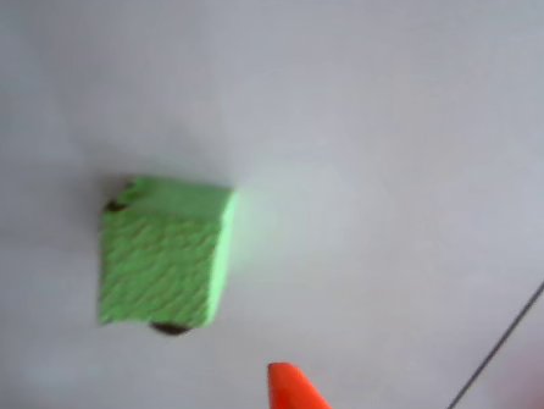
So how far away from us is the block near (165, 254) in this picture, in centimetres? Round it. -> About 11 centimetres.
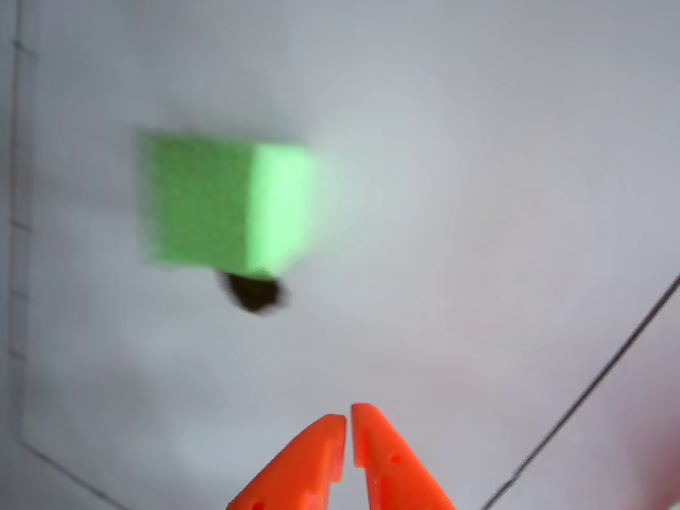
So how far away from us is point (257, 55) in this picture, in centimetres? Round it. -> About 11 centimetres.
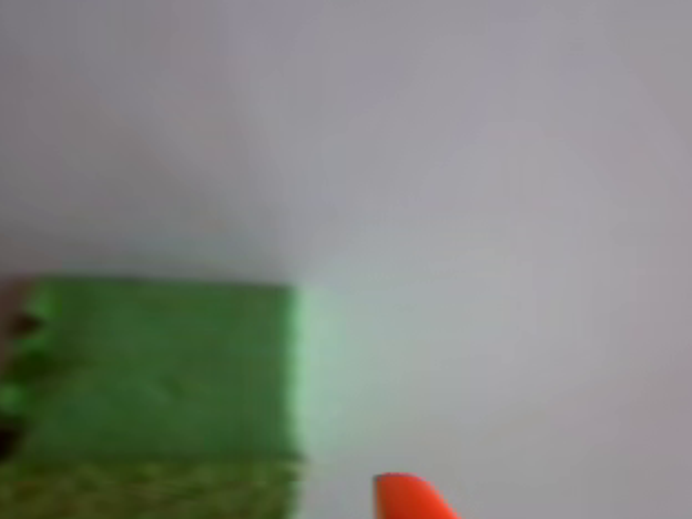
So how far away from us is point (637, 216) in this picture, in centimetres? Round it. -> About 10 centimetres.
